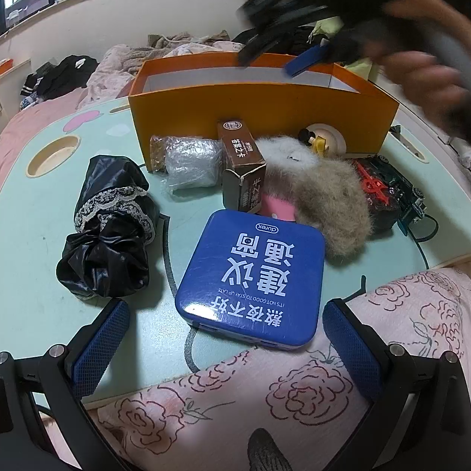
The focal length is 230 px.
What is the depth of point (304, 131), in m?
0.156
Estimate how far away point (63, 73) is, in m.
0.753
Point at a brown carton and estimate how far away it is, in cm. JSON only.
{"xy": [241, 160], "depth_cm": 12.3}
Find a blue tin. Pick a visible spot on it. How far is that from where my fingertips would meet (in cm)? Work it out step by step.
Where the fingertips would meet: pixel (223, 296), depth ≈ 13.1 cm
Blue tin: pixel (252, 280), depth ≈ 10.3 cm
Ahead = object depth − fingertip depth = 10.3 − 13.1 = -2.8 cm
Right of the fingertips ≈ 1.3 cm
Down from the fingertips ≈ -1.5 cm
Straight-line distance = √(ahead² + right² + down²) = √((-2.8)² + 1.3² + (-1.5)²) = 3.4 cm
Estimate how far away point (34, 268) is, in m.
0.126
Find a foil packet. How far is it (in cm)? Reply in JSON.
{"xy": [189, 160], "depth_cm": 14.1}
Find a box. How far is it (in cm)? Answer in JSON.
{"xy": [264, 100], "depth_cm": 13.7}
